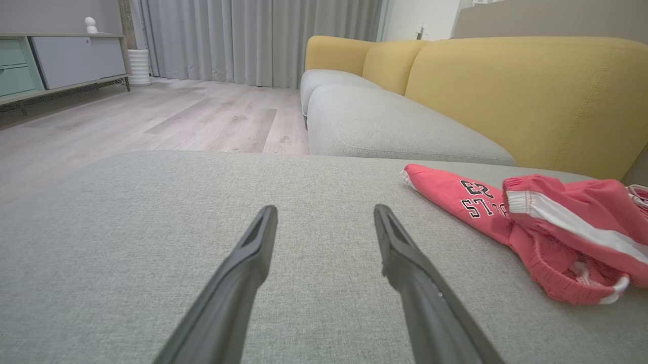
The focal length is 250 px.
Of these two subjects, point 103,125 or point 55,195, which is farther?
point 103,125

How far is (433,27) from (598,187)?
7.254 feet

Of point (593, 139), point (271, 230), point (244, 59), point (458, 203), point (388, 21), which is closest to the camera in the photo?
point (271, 230)

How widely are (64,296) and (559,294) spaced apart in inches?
15.05

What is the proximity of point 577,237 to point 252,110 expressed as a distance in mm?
2303

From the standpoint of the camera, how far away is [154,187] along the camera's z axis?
0.297 metres

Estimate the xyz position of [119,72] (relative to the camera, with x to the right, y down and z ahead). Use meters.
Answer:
(-1.931, -1.148, 2.247)

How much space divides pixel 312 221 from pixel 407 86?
5.266 ft

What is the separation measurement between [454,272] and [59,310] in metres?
0.305

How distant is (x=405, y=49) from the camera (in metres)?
1.653

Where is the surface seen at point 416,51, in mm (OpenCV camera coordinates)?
(589, -899, 1532)

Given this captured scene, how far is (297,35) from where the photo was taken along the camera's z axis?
321.4 cm

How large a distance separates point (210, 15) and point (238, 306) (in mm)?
3975

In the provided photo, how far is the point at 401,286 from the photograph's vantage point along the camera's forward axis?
0.079 metres

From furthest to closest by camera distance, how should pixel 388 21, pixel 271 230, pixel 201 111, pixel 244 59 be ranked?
pixel 244 59 > pixel 388 21 > pixel 201 111 > pixel 271 230

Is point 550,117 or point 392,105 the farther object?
point 392,105

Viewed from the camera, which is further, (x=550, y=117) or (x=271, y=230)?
(x=550, y=117)

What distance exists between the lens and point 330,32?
3.230 meters

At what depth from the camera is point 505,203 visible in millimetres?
229

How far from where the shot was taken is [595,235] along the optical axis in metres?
0.194

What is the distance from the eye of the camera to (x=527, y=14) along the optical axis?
42.22 inches

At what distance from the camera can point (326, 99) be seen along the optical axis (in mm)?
1108

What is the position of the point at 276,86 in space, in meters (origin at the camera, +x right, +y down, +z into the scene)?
(-0.674, -1.528, 3.493)
